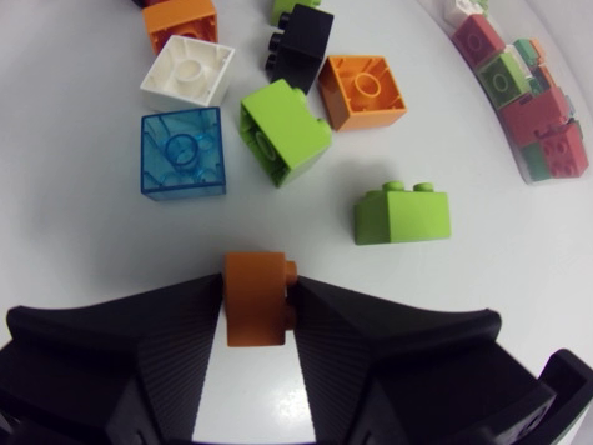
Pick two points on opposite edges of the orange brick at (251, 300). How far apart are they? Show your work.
True size ≈ 2.0 cm
Edge pixels: (225, 300), (287, 300)
Size in pixels = 287 - 225 = 62 px
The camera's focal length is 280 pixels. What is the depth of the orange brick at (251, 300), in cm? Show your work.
Depth = focal length · true size / size in pixels = 280 · 2.0 / 62 = 9.0 cm
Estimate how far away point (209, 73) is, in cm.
11.1
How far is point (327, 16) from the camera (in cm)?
10.6
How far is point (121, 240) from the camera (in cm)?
11.5
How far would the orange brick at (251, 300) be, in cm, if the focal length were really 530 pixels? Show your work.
Depth = focal length · true size / size in pixels = 530 · 2.0 / 62 = 17.1 cm
